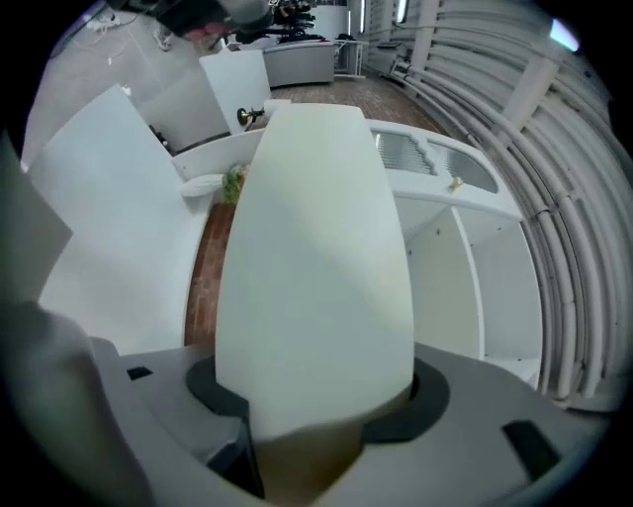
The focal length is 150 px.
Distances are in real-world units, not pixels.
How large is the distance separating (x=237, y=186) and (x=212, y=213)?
32.9 cm

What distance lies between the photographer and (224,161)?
44.4 cm

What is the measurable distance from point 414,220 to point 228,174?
1.906 feet

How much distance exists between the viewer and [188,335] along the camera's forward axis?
1.544 feet

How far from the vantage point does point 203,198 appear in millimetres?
588

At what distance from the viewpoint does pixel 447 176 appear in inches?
9.26

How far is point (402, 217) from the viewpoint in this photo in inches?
11.17

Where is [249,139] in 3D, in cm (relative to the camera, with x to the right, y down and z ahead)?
(-21.3, -36.3, 38.2)

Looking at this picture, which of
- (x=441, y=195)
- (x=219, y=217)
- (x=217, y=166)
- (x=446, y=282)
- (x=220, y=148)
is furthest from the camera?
(x=219, y=217)

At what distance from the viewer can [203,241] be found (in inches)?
23.73

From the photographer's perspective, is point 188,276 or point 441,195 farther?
point 188,276

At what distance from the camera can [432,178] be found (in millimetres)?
232

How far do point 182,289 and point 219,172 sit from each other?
1.552 feet

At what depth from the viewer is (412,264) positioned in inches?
14.83

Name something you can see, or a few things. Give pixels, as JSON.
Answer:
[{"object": "slab", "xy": [317, 249]}]

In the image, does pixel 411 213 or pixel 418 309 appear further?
pixel 418 309

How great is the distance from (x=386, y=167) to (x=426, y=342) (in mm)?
402

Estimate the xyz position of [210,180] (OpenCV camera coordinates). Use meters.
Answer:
(-0.413, -0.282, 0.472)
